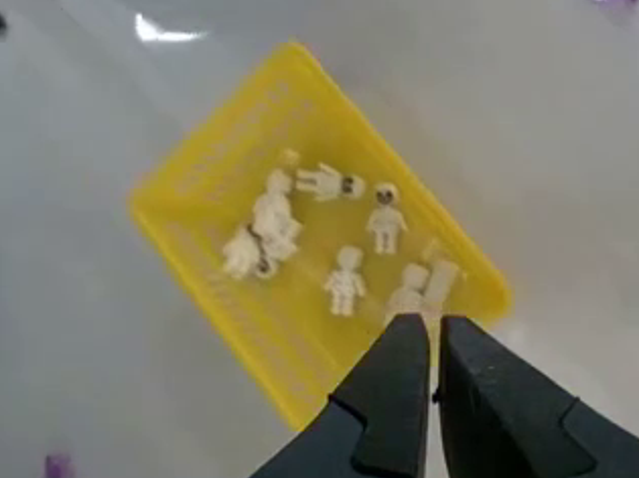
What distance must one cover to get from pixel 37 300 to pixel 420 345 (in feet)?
1.177

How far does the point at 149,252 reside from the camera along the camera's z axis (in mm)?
379

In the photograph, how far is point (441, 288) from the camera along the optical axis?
310 millimetres

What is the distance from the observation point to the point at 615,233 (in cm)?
29.7

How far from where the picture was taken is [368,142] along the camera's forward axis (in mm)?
318

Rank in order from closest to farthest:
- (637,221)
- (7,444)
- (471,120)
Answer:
(637,221)
(471,120)
(7,444)

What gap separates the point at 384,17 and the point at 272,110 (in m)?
0.078

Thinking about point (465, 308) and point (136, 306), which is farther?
point (136, 306)

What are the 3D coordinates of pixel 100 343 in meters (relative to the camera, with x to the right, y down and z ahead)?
(-0.124, 0.060, 0.388)

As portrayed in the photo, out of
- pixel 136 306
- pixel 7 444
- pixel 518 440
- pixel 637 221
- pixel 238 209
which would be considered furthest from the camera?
pixel 7 444

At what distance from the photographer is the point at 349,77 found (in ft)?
1.120

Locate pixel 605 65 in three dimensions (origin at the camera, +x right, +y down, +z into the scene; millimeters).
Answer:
(135, -82, 299)

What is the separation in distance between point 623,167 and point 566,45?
2.53 inches

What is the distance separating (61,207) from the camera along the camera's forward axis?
39.8 cm

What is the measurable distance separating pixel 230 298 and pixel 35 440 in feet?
0.573

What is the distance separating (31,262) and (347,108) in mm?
229

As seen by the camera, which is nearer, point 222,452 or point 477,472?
point 477,472

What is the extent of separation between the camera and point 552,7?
1.010ft

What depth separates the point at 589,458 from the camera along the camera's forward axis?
0.200 ft

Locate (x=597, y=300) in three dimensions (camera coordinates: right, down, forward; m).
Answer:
(0.131, 0.029, 0.299)

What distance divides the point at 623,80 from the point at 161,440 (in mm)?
306

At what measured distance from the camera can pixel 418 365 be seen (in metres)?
0.085

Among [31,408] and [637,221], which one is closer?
[637,221]
